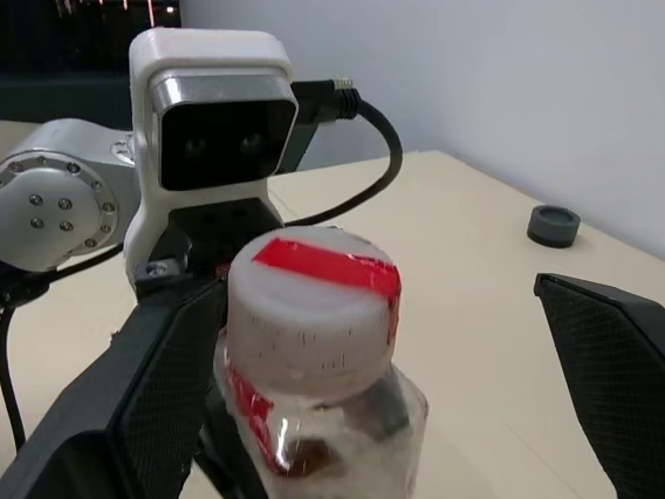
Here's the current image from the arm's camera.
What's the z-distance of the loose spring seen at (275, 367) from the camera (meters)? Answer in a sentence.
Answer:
The camera can't see the loose spring from here.
